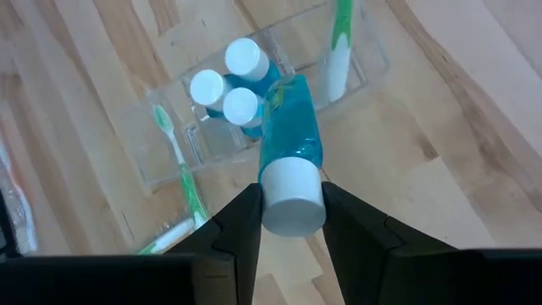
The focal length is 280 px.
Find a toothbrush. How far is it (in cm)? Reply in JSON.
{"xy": [341, 36], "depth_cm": 16.8}
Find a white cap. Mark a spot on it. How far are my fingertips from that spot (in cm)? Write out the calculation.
Where the fingertips would meet: pixel (296, 197), depth ≈ 10.9 cm
White cap: pixel (294, 207), depth ≈ 8.9 cm
Ahead = object depth − fingertip depth = 8.9 − 10.9 = -2.0 cm
Right of the fingertips ≈ -0.3 cm
Down from the fingertips ≈ 0.0 cm
Distance = √(ahead² + right² + down²) = √((-2.0)² + (-0.3)² + 0.0²) = 2.0 cm
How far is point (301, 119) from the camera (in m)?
0.119
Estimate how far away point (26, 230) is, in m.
0.324
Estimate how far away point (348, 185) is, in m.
0.237
